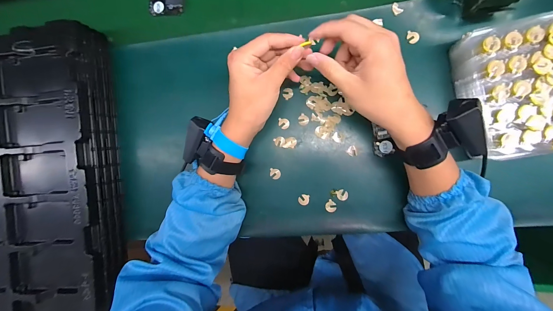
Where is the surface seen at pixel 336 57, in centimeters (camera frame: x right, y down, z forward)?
(8.0, -13.0, 32.8)

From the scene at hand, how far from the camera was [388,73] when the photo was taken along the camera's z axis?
0.899 feet

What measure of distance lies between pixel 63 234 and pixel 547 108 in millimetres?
721

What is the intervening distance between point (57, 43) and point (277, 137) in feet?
1.251

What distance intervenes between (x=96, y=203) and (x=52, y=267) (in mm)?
139

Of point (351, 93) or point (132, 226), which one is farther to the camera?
point (132, 226)

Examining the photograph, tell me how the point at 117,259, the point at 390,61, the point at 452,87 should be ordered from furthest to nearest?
the point at 117,259, the point at 452,87, the point at 390,61

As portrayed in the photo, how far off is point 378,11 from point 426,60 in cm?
10.8

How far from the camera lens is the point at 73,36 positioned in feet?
1.259

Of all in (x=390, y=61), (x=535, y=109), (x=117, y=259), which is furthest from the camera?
(x=117, y=259)

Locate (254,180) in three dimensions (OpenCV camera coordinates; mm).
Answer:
(-38, 42, 417)

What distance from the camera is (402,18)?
1.250ft

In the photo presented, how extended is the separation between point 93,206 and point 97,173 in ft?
0.179

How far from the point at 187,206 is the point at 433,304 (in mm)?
354

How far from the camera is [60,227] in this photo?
1.333 feet

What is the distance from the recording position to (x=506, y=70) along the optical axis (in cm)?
31.5

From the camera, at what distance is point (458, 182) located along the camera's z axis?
1.004ft

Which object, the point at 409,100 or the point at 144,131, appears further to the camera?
the point at 144,131

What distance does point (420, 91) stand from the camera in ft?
1.287

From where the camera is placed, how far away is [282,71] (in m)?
0.315

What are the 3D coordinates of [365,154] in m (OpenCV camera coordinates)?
(0.144, -0.002, 0.395)

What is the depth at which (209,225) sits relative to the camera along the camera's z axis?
370 mm

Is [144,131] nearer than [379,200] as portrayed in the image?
No
